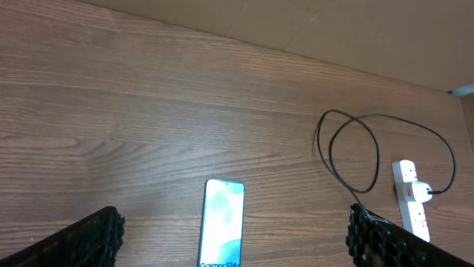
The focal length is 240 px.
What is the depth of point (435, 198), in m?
0.682
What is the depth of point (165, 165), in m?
0.425
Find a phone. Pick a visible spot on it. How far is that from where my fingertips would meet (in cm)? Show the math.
Where the fingertips would meet: pixel (235, 219), depth ≈ 9.5 cm
Phone: pixel (223, 214), depth ≈ 43.6 cm
Ahead = object depth − fingertip depth = 43.6 − 9.5 = 34.1 cm
Right of the fingertips ≈ -2.5 cm
Down from the fingertips ≈ 11.2 cm
Straight-line distance = √(ahead² + right² + down²) = √(34.1² + (-2.5)² + 11.2²) = 36.0 cm
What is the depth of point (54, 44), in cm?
40.4
